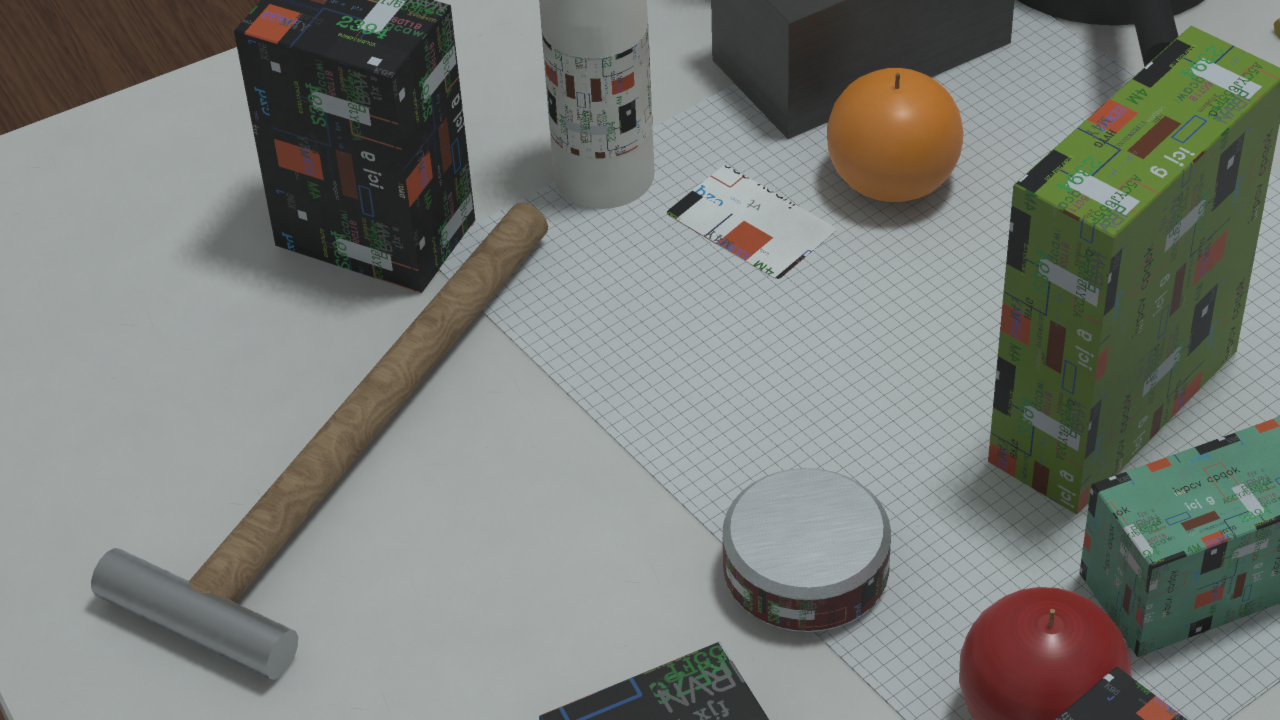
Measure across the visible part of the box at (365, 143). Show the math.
True span ≈ 11.6 cm
Edge pixels: (258, 156), (464, 132)
Span in the image = sqrt((464 - 258)^2 + (156 - 132)^2) = 207 px
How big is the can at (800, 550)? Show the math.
True span ≈ 8.3 cm
Edge pixels: (723, 550), (889, 550)
Span in the image = 889 - 723 = 166 px
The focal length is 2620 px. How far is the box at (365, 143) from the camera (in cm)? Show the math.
Distance from the camera = focal length * true span / span in the image = 2620 * 11.6 / 207 = 146.8 cm
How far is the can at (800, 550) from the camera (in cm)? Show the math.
Distance from the camera = focal length * true span / span in the image = 2620 * 8.3 / 166 = 131.0 cm
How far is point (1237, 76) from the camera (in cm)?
129.0
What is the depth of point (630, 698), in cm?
125.2
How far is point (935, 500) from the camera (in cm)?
137.5
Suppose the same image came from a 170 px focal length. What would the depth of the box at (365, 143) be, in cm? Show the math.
Distance from the camera = focal length * true span / span in the image = 170 * 11.6 / 207 = 9.5 cm
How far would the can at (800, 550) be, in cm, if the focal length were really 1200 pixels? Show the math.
Distance from the camera = focal length * true span / span in the image = 1200 * 8.3 / 166 = 60.0 cm
